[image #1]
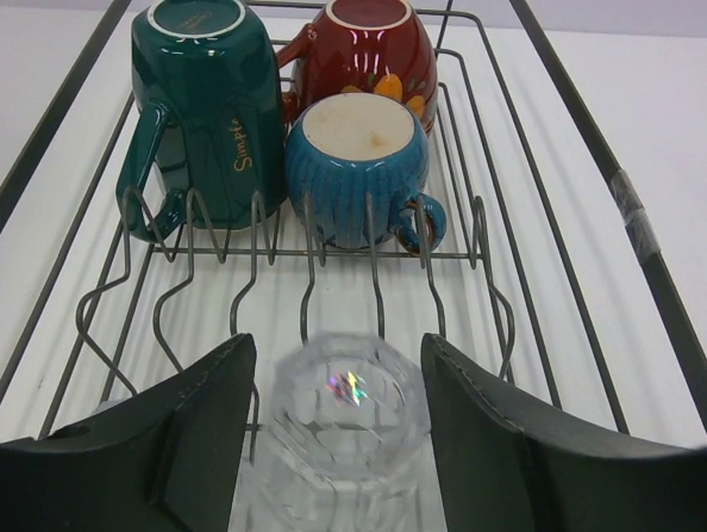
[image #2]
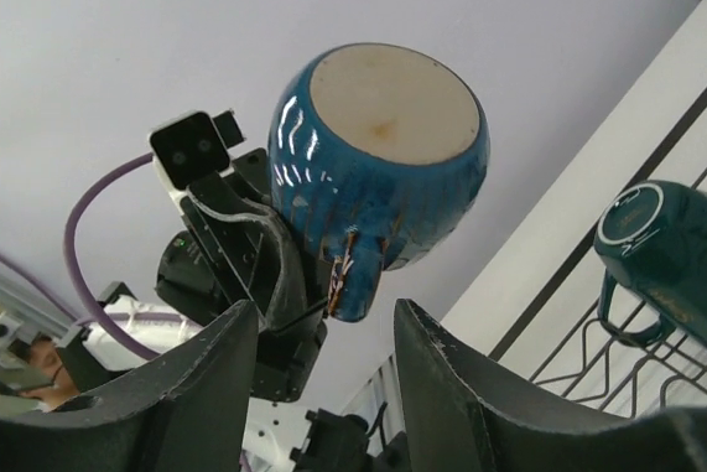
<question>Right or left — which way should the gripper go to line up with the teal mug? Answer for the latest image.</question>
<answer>right</answer>
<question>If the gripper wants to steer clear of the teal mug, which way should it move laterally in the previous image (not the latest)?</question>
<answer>right</answer>
